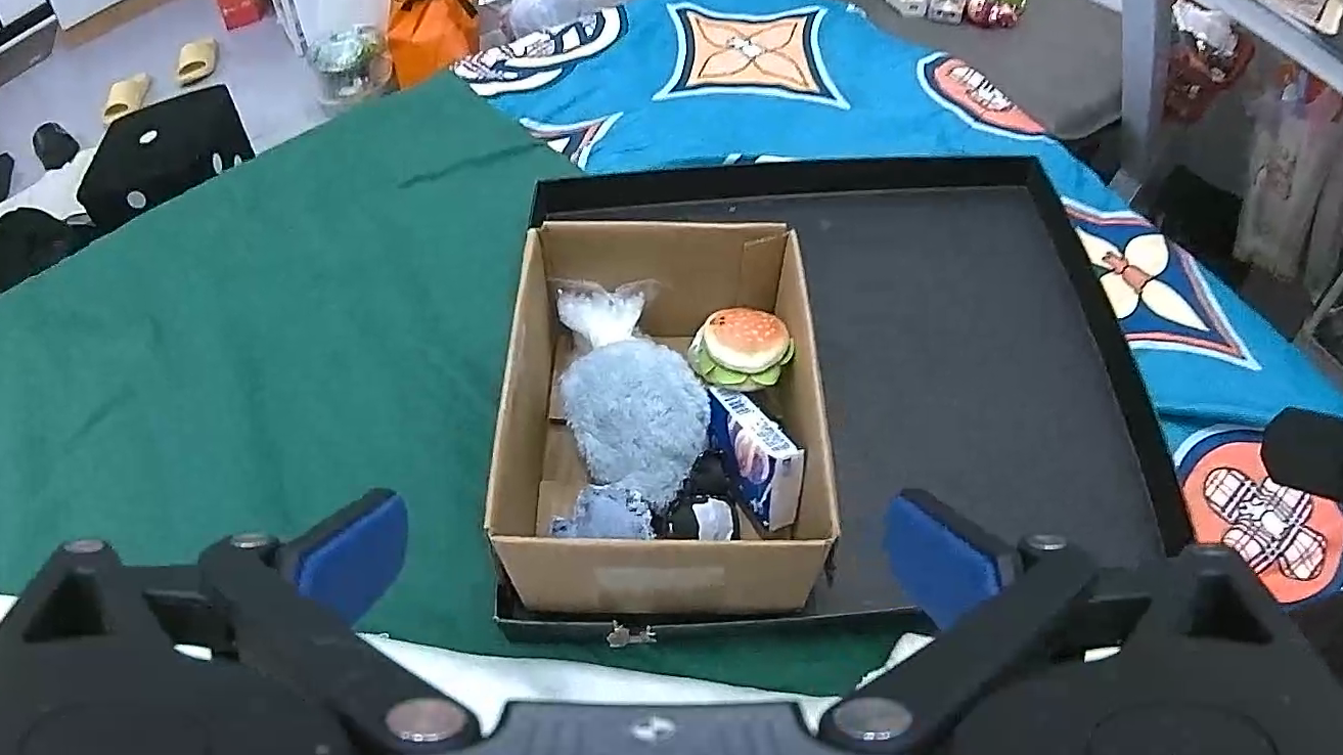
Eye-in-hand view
Would a person facing the camera need to reach to their left to get the shallow black tray at [979, 368]?

yes

Imagine arms parked at each side of the frame. Which arm, left or right, would need to stretch less to reach the green cloth at [292, 341]?

left

